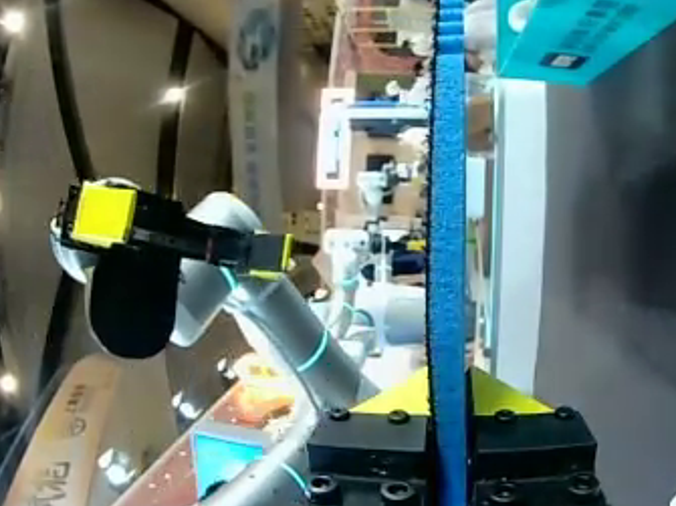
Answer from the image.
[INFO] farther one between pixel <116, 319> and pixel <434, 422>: pixel <116, 319>
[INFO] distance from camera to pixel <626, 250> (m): 0.409
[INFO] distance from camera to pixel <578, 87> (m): 0.553
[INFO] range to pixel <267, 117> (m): 6.721
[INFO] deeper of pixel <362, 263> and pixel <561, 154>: pixel <362, 263>
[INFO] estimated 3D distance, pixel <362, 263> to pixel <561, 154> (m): 1.098
